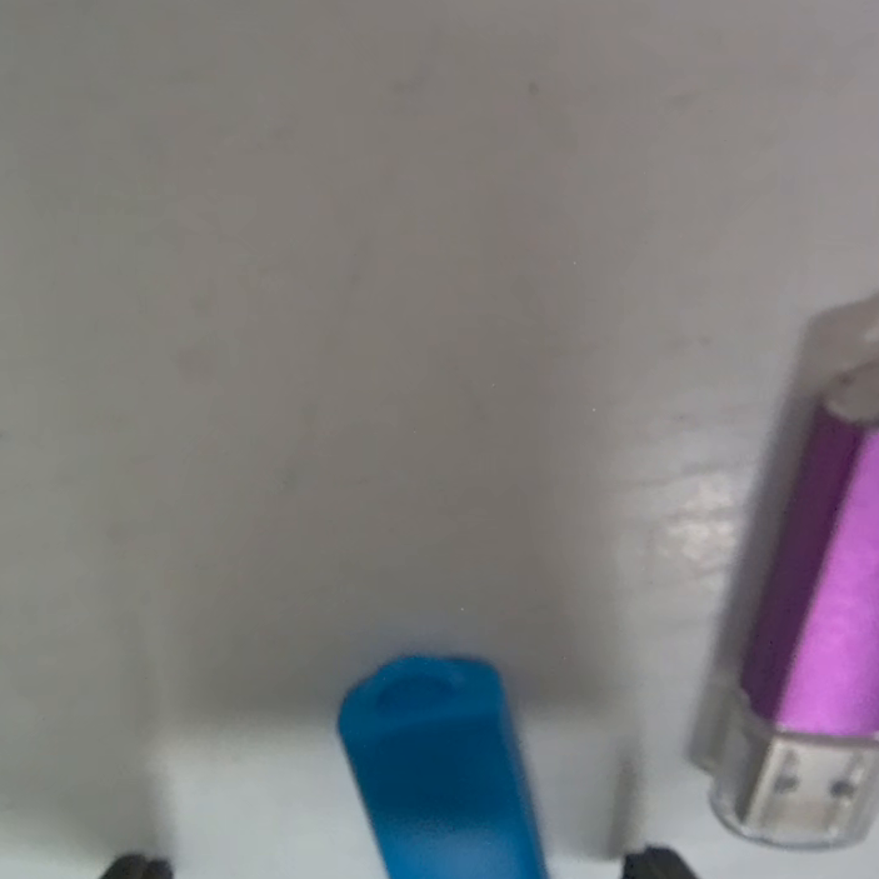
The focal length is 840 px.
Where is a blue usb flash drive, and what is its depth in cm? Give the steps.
Position in the image: (430, 740)
Opposite edges: (390, 877), (535, 828)
Size in pixels = √((535 - 390)² + (877 - 828)²) = 153 px
True size ≈ 1.7 cm
Depth = focal length · true size / size in pixels = 840 · 1.7 / 153 = 9.3 cm
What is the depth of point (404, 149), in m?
0.067
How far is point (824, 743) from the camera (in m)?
0.084
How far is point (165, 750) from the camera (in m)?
0.094
